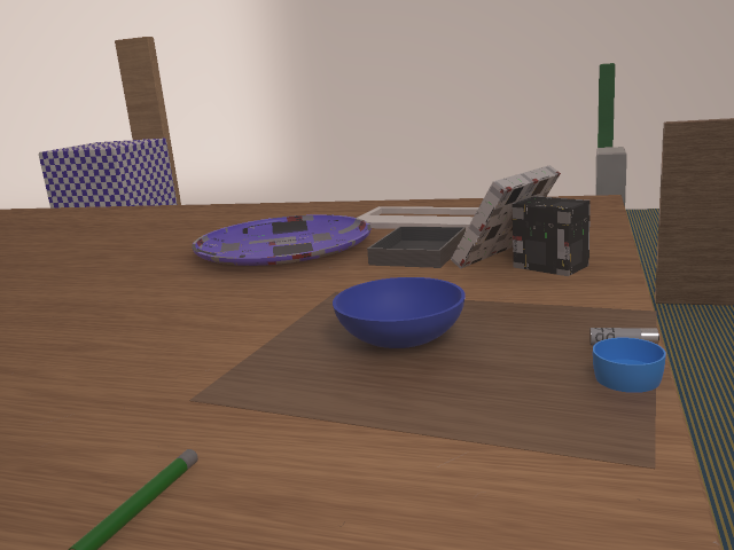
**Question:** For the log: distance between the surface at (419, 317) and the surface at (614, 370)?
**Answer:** 14.7 centimetres

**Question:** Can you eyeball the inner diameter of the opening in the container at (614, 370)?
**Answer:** 4.5 centimetres

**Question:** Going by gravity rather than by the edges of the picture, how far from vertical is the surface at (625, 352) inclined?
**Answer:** 6°

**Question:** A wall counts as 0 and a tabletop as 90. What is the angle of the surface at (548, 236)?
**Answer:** 0°

